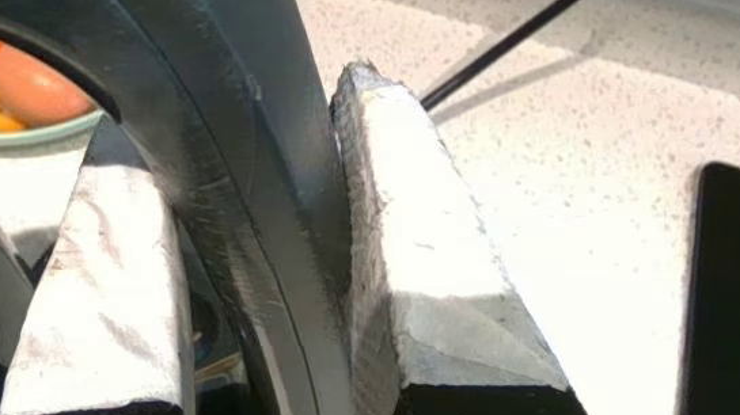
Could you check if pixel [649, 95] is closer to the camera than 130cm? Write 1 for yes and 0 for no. 1
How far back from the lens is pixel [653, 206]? 50.1cm
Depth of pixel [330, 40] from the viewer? 51.5cm
